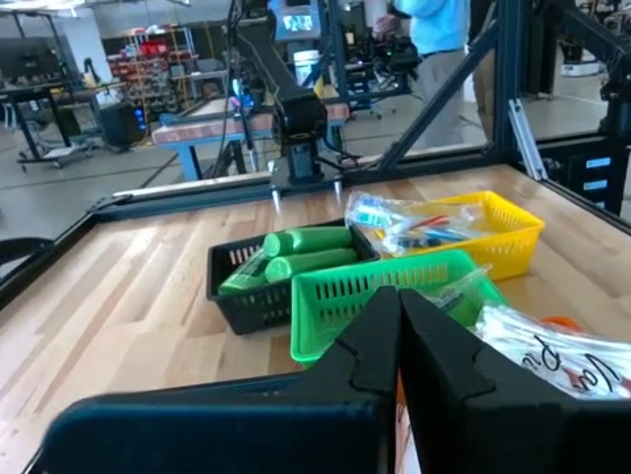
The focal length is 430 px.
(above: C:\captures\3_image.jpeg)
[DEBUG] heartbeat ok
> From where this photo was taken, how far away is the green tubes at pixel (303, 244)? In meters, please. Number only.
0.40
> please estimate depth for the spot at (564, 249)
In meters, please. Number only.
0.45
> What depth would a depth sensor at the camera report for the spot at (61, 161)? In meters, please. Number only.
5.05
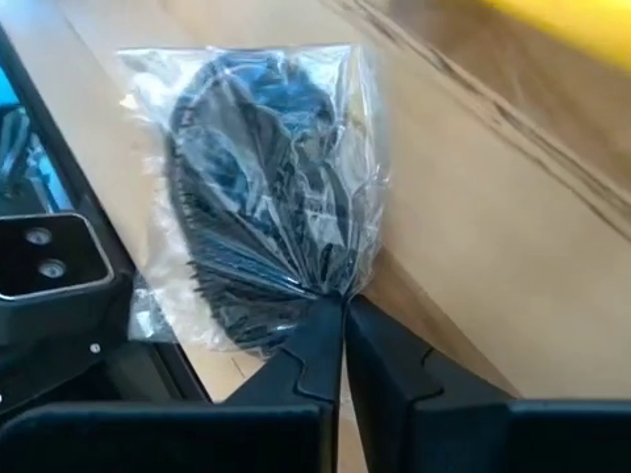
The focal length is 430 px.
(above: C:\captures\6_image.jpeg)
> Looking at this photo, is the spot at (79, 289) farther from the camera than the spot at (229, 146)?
yep
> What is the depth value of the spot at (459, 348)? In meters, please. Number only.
0.10
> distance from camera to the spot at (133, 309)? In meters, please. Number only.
0.18
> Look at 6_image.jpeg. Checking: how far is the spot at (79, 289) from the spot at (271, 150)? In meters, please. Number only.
0.10
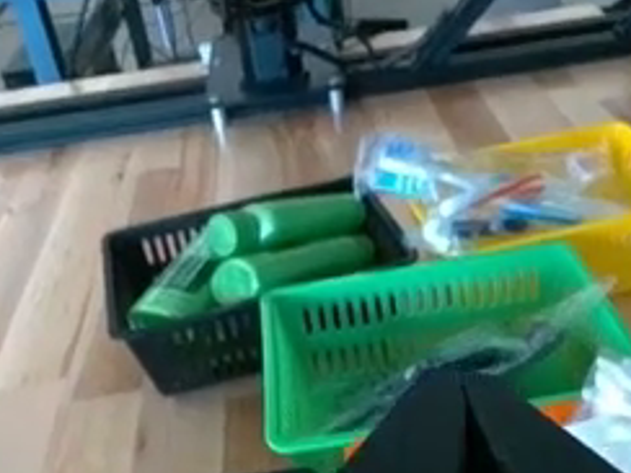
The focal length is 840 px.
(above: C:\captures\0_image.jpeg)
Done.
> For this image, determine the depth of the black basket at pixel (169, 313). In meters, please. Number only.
0.42
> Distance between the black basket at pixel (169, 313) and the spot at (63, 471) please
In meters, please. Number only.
0.09
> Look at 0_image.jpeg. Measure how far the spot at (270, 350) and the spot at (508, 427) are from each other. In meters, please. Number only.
0.28
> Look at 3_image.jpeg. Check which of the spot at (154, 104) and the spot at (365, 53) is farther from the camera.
spot at (154, 104)
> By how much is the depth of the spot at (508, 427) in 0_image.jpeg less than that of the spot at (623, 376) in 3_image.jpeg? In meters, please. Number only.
0.11
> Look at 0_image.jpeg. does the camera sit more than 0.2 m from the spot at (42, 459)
yep
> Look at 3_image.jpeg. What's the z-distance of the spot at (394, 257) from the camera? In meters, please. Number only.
0.37
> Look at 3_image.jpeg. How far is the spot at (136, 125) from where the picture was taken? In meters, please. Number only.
4.72
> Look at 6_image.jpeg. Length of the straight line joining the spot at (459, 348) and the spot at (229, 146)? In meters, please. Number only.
0.08
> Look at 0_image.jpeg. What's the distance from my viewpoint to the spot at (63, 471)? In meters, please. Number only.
0.41
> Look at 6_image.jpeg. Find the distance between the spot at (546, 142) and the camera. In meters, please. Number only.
0.09
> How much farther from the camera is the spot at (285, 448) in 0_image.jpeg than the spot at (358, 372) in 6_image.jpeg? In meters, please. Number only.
0.23
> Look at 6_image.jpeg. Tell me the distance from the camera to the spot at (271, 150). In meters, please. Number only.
0.12
